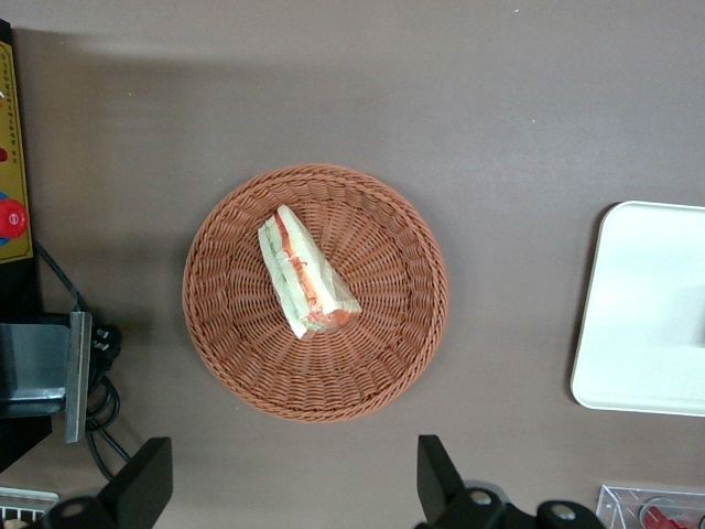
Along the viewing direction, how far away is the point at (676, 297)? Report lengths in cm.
52.5 centimetres
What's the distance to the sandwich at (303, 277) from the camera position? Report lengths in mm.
414 millimetres
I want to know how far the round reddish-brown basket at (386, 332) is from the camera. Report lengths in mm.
520 millimetres
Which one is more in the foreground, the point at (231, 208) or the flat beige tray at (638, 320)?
The point at (231, 208)
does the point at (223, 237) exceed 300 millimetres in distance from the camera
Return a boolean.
True
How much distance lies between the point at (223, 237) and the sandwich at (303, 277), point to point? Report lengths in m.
0.121 metres
